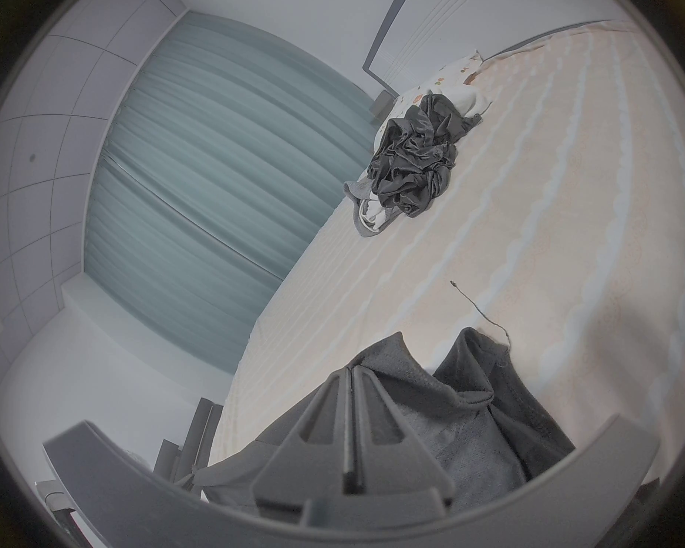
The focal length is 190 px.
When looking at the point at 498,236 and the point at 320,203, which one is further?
the point at 320,203

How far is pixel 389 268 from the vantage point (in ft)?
1.00

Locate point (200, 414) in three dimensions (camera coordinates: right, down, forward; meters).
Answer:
(-1.572, 1.557, 1.531)

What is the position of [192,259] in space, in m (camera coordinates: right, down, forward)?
(-1.407, -0.126, 1.520)

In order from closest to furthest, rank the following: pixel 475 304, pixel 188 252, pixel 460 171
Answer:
pixel 475 304 → pixel 460 171 → pixel 188 252

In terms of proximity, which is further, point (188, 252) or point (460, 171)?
point (188, 252)

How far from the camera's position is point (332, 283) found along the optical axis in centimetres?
48.7

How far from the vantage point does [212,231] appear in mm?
1456

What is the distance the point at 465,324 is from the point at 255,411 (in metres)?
0.57

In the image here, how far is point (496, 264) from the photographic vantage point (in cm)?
15.0

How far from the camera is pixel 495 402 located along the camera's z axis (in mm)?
90

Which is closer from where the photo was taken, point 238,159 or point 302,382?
point 302,382

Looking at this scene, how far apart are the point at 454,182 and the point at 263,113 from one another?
1557 millimetres

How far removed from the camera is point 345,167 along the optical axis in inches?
56.05

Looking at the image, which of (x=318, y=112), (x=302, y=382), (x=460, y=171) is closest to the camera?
(x=460, y=171)

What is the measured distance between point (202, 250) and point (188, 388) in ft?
5.46

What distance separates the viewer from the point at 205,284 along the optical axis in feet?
5.38

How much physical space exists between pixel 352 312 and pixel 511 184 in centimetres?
29.7

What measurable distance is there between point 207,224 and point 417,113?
1.72 m

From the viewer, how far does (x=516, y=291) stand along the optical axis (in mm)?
123

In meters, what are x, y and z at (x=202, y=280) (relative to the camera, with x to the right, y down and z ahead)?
(-1.362, 0.065, 1.619)

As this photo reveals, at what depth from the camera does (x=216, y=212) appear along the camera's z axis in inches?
55.02

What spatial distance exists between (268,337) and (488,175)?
874 mm
